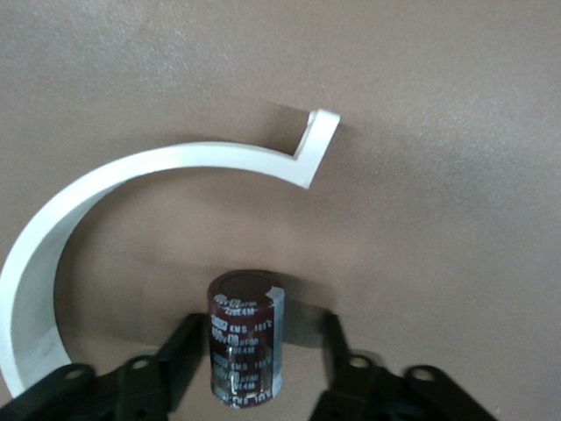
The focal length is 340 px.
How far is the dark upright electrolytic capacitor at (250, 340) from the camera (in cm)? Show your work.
True size ≈ 2.8 cm
Endpoints: (209, 340), (281, 340)
Apparent size = 281 - 209 = 72 px
Depth = focal length * true size / apparent size = 340 * 2.8 / 72 = 13.2 cm
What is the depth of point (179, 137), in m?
0.13
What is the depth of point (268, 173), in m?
0.11
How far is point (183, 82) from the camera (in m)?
0.12
